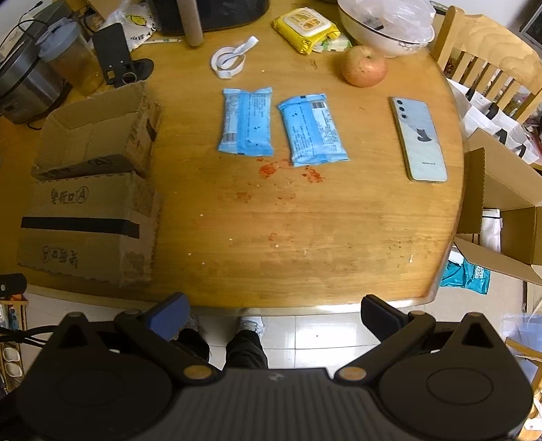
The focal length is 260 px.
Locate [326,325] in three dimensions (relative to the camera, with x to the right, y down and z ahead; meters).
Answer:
(0.226, 0.427, 1.007)

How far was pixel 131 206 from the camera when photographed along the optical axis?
0.27 meters

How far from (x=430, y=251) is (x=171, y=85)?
514mm

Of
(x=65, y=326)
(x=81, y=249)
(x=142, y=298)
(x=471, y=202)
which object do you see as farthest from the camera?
(x=471, y=202)

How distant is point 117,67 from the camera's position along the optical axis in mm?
361

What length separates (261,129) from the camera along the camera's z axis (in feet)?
1.17

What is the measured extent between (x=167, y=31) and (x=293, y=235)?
0.50 metres

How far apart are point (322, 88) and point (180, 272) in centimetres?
36.5

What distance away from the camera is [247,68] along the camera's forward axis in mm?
415

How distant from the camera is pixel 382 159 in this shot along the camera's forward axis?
0.37 m

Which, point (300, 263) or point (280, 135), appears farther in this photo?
point (280, 135)

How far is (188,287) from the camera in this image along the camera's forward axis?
333mm

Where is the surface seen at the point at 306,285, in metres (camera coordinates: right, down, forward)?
(0.045, 0.083, 0.331)

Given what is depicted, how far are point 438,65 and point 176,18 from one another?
56.7 centimetres

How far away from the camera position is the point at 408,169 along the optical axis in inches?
14.05

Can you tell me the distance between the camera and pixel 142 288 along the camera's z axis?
334mm

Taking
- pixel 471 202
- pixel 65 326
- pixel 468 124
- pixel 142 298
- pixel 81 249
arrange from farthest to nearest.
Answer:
pixel 468 124 > pixel 471 202 > pixel 142 298 > pixel 81 249 > pixel 65 326

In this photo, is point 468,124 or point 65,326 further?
point 468,124

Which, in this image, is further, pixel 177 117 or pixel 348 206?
pixel 177 117

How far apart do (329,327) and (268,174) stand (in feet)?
2.79

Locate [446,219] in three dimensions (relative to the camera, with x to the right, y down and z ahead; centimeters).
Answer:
(27.2, -0.5, 34.5)

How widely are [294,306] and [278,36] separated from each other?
0.49 metres

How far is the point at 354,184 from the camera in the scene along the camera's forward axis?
0.36m
